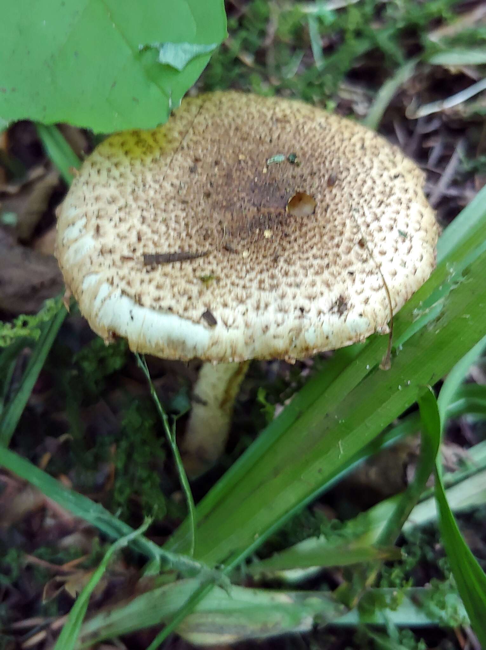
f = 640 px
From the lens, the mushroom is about 16.1 centimetres away.
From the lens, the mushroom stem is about 21.7 centimetres away.
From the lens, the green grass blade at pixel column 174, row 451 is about 15.6 centimetres away.
